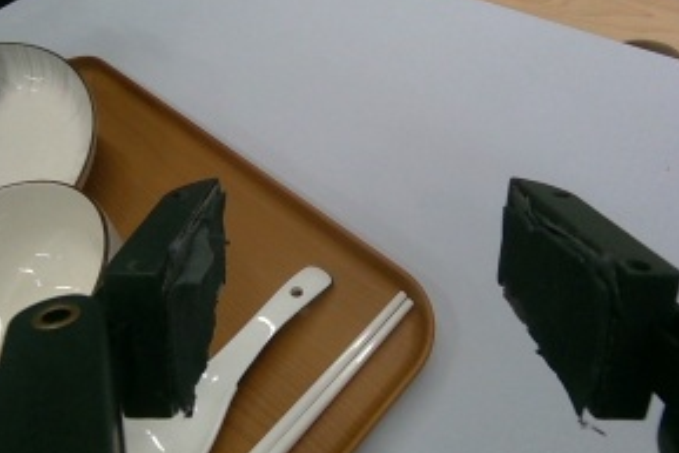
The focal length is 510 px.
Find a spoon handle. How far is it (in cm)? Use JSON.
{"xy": [308, 282], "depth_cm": 24.9}
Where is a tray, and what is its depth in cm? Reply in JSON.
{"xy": [158, 153], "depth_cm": 34.0}
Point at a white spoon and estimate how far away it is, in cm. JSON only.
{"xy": [167, 442], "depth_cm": 20.6}
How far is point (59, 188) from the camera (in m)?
0.24
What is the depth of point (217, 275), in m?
0.09
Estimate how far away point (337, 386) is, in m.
0.22
